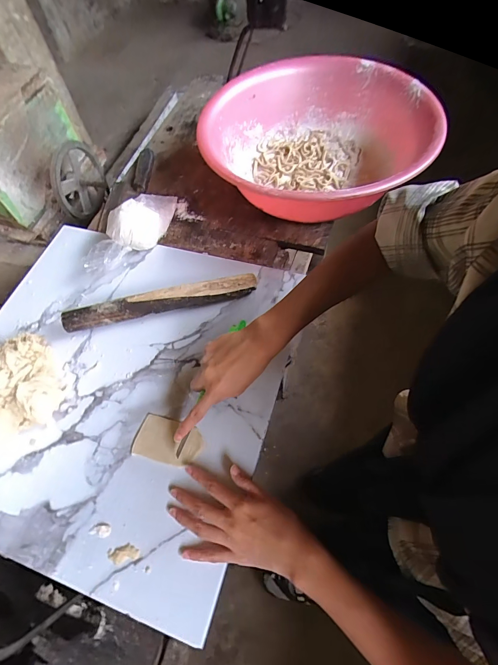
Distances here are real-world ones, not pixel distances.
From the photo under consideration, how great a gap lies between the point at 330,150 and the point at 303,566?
0.729 m

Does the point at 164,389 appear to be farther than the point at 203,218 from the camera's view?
No

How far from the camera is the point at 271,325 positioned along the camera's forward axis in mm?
394

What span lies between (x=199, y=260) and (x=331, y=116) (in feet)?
1.481

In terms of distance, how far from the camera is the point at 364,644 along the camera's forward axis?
0.971ft

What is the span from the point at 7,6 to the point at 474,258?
6.491ft

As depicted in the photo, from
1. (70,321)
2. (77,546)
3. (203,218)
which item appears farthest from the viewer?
(203,218)

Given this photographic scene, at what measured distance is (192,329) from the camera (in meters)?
0.520

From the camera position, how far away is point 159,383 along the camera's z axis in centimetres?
48.1

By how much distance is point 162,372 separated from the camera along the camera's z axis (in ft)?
1.611

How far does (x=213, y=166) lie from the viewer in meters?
0.539

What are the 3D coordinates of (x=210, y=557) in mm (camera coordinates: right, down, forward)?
(-43, 251, 370)

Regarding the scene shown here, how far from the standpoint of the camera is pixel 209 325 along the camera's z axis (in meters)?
0.521

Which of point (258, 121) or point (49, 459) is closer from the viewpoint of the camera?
point (49, 459)

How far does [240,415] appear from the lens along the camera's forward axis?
0.451 metres

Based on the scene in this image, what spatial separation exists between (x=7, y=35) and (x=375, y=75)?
1559 millimetres

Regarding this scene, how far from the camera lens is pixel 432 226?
317 mm

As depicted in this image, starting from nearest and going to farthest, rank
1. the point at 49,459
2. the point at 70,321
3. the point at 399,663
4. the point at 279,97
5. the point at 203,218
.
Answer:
the point at 399,663 < the point at 49,459 < the point at 70,321 < the point at 203,218 < the point at 279,97

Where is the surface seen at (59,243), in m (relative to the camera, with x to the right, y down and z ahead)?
(-0.360, -0.169, 0.627)

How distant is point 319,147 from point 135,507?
74.0cm

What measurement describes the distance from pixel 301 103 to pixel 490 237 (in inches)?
25.61

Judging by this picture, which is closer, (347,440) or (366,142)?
(366,142)

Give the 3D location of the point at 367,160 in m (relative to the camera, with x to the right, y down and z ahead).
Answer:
(0.242, -0.352, 0.676)
